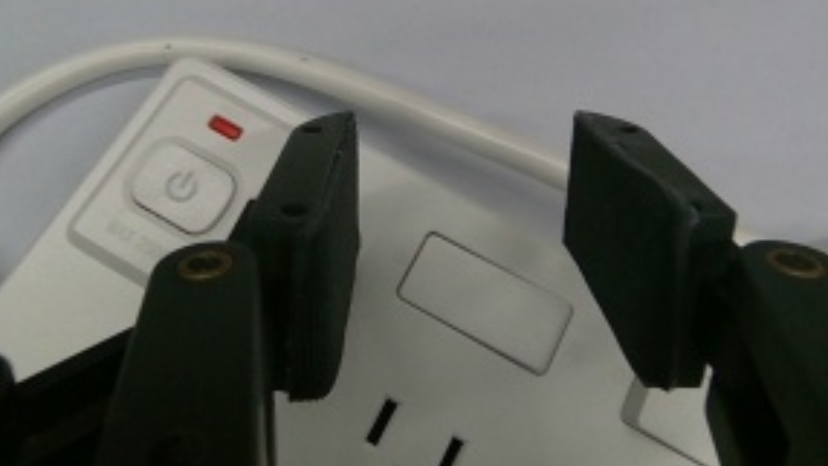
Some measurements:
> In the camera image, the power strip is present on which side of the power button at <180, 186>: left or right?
right
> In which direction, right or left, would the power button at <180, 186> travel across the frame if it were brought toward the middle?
right
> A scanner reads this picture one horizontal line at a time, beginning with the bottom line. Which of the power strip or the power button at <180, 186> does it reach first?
the power strip
